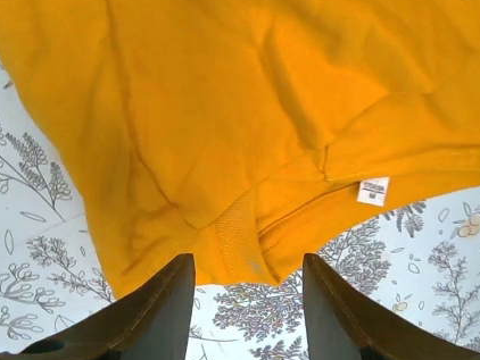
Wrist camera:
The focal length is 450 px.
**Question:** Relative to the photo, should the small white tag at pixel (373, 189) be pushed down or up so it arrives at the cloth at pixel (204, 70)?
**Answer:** up

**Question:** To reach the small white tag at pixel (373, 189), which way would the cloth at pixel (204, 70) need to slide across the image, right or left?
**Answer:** right

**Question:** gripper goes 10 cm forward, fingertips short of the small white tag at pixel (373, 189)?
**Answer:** No.

